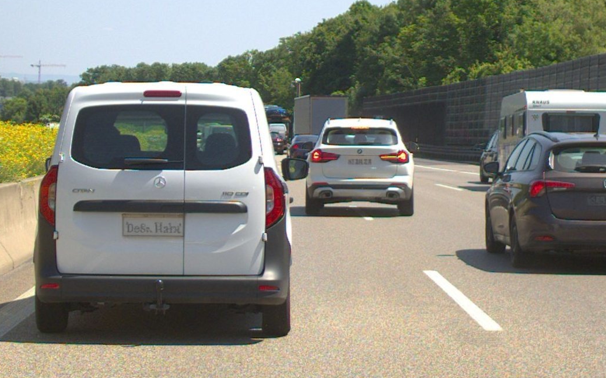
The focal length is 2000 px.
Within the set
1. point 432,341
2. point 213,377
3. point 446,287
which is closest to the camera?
point 213,377

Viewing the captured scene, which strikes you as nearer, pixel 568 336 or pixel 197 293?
pixel 197 293

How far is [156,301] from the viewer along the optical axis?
12751mm

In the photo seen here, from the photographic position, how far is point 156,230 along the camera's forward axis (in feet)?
41.9

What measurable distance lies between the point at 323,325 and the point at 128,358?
101 inches

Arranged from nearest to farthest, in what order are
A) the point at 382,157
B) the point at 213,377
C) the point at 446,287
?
the point at 213,377 → the point at 446,287 → the point at 382,157

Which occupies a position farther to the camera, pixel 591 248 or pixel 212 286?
pixel 591 248

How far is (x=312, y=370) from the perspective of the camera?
12.3 metres

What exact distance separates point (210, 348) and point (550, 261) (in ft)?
26.6

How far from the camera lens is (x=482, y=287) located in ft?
61.7

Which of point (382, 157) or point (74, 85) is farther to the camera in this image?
point (382, 157)

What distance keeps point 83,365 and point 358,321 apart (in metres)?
3.53

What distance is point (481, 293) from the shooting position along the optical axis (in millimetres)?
18088

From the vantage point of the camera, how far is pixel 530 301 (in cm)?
1732

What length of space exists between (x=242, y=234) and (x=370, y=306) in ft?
12.8

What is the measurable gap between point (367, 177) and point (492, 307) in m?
16.5

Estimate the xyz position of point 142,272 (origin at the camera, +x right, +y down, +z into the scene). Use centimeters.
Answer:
(-103, 53, 1280)

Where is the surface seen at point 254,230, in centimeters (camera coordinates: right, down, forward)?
(-31, 26, 1287)

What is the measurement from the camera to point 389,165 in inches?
1303

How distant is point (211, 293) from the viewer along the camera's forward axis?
1274cm

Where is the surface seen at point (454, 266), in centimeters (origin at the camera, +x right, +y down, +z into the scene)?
(161, 82, 2126)

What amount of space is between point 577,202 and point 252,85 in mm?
7386

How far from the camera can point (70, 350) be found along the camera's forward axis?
1319cm
